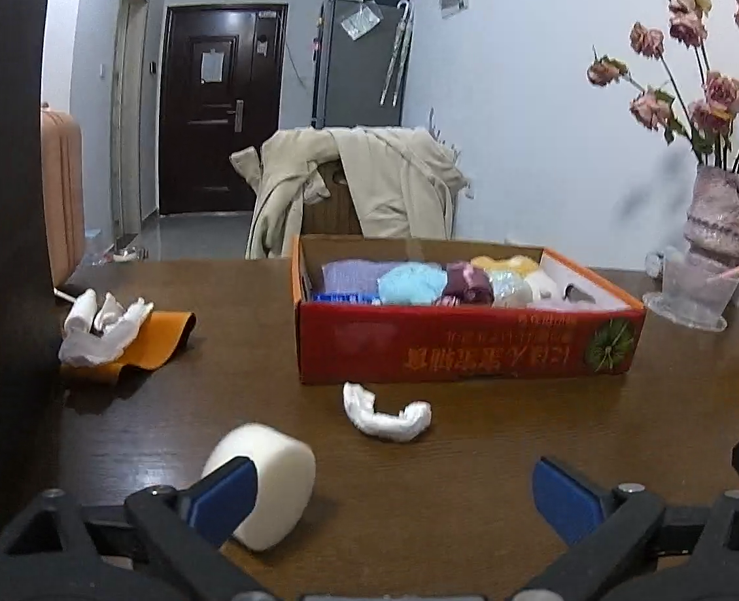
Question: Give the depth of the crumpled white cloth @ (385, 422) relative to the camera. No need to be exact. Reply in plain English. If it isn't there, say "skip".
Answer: Roughly 32 cm.

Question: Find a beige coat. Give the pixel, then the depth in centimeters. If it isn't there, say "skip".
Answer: (361, 186), 120 cm

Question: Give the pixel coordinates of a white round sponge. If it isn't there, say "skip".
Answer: (273, 495)

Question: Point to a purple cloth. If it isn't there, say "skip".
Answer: (348, 273)

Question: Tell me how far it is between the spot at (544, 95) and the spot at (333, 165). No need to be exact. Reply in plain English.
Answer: Approximately 76 cm.

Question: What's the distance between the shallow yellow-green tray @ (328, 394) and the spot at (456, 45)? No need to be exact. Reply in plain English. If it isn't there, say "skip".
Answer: skip

